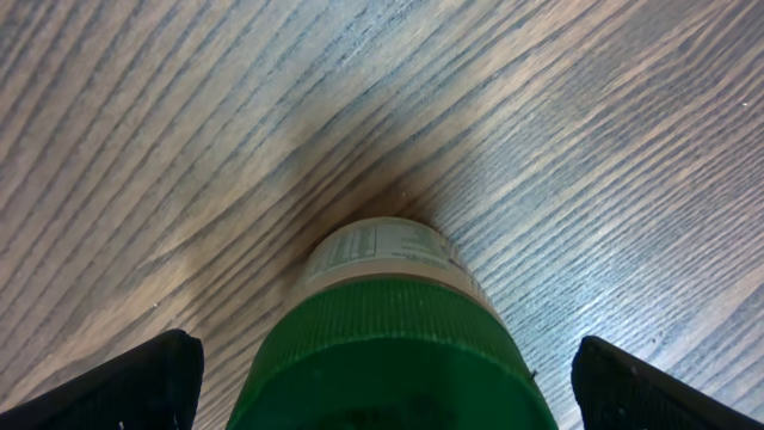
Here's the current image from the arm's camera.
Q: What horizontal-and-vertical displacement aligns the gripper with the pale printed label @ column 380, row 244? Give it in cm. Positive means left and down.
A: 0.0, -1.6
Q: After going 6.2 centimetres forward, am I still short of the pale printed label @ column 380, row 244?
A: no
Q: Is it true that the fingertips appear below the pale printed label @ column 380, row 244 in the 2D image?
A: yes
